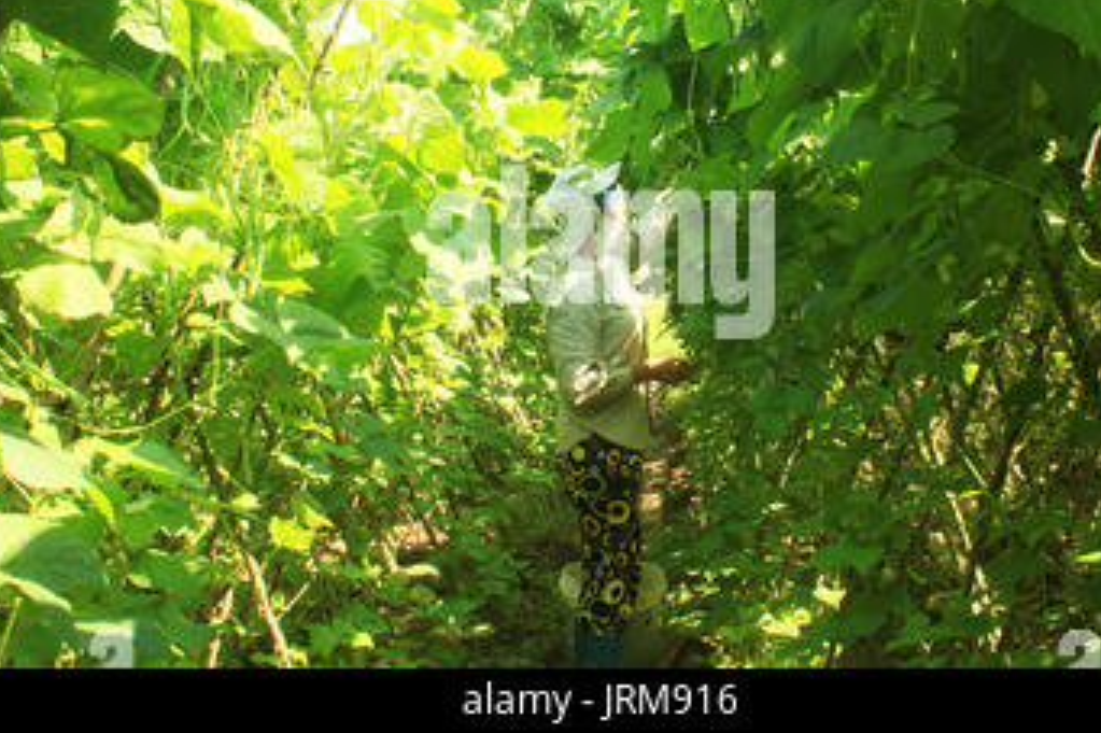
the patterned trousers observed depth (m): 4.80
point (918, 40) depth estimate (m): 2.23
the woman camera range (m): 4.73
